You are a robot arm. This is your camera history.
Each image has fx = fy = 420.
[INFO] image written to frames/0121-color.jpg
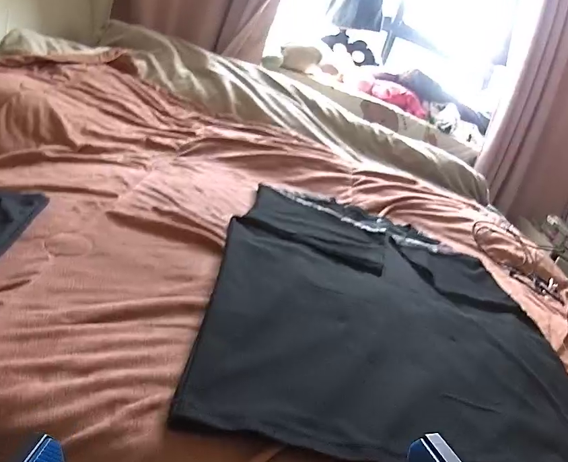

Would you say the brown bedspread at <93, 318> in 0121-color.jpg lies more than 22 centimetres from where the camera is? yes
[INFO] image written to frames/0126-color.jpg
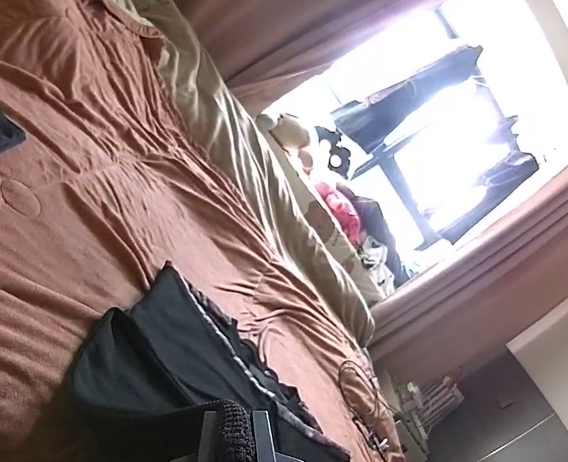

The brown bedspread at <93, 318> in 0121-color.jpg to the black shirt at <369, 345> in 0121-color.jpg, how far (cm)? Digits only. 25.7
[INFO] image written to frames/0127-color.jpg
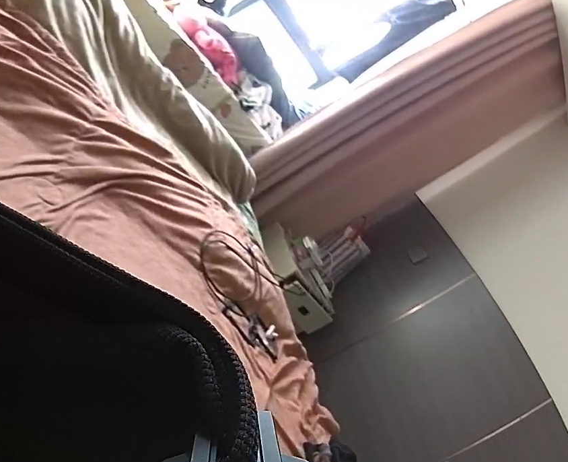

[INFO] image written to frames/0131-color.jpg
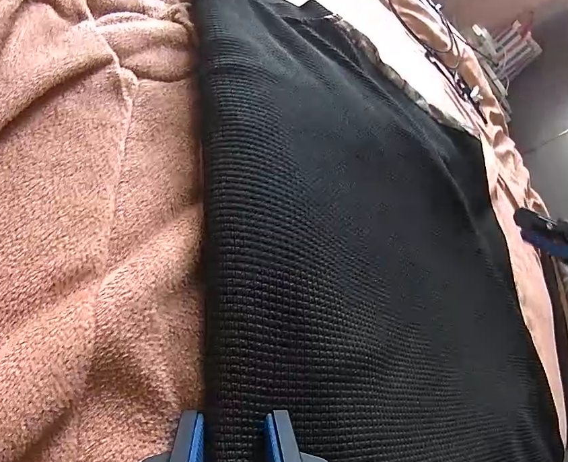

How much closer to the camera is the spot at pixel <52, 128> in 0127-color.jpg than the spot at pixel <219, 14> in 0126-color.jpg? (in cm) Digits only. 98.4
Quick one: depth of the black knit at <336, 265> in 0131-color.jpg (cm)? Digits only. 15.5
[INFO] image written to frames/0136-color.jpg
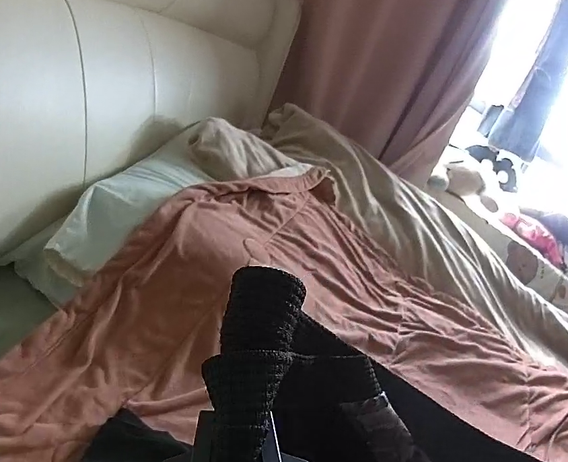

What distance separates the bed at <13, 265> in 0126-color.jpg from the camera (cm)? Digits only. 29.6
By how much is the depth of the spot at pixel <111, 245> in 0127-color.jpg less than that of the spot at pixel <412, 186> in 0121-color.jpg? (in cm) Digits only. 49.8
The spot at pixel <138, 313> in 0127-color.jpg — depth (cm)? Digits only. 11.6
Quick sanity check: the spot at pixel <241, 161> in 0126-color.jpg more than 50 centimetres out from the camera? yes
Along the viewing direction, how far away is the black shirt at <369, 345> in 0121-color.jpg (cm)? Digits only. 38.6
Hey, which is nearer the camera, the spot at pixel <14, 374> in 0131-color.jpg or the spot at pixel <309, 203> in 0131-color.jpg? spot at pixel <14, 374> in 0131-color.jpg
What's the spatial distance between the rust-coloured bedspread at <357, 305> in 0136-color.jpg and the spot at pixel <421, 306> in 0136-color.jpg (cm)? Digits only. 22.2
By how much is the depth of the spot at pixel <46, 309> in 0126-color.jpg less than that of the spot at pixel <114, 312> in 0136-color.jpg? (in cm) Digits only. 11.5
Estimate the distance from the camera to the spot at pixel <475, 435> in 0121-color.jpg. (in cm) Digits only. 30.6
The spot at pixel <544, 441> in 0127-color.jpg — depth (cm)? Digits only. 120.4
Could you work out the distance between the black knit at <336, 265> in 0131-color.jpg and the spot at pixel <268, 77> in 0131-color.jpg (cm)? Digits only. 8.9
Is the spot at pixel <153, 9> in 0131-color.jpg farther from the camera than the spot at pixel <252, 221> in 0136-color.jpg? no
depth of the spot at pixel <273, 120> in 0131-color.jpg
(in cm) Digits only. 16.4
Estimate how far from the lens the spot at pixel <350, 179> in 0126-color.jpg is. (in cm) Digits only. 225.7
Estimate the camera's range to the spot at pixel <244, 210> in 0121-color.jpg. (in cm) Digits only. 64.3
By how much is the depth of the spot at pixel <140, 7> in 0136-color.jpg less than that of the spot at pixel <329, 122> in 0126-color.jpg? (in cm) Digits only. 161.5
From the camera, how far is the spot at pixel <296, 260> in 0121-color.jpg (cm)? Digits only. 51.6
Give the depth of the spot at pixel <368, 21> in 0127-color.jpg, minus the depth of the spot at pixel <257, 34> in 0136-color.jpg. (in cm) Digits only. 76.1
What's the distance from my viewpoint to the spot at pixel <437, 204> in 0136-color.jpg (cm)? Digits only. 125.1
